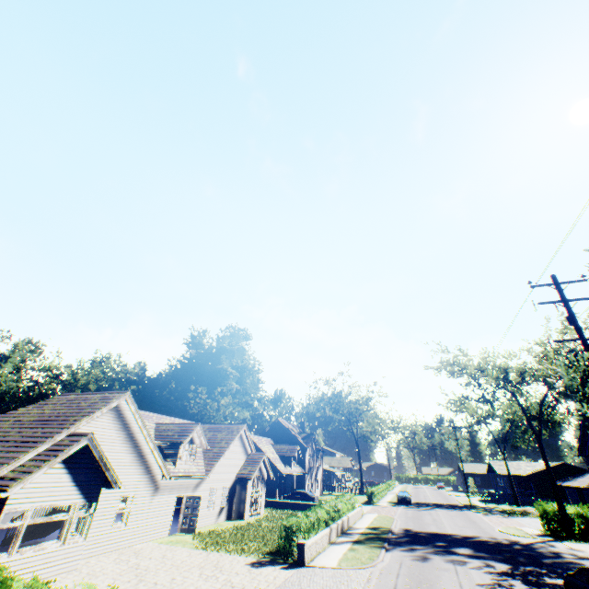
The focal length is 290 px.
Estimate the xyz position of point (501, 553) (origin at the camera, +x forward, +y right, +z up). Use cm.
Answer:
(1878, 1318, -1652)

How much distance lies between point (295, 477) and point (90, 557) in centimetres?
3499

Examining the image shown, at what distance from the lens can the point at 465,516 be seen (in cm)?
3372

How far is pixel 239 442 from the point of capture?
29.2 metres

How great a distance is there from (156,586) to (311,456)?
4132 cm

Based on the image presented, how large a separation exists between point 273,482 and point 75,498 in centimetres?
2874

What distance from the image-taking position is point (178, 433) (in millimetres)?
22641

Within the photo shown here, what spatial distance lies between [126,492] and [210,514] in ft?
31.1

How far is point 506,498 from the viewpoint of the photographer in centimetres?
4909

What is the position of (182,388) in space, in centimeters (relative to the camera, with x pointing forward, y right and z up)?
(6550, -2487, -2098)

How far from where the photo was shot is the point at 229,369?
69875mm

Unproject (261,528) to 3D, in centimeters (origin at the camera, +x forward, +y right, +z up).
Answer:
(2286, -254, -1818)

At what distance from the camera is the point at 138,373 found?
7575 centimetres

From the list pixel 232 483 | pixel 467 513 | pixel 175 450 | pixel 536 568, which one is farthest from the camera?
pixel 467 513

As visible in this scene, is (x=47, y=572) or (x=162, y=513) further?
(x=162, y=513)

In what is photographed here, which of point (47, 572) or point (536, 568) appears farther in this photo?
point (536, 568)

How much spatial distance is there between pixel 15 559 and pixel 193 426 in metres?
12.2

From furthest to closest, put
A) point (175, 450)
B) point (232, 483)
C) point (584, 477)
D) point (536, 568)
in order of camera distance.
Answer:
point (584, 477) → point (232, 483) → point (175, 450) → point (536, 568)

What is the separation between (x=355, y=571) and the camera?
14.2 meters

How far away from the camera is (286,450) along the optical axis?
42562 mm

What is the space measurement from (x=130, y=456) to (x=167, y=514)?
5.51m

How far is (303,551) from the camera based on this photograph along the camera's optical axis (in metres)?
15.0

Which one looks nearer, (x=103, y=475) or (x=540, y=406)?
(x=103, y=475)
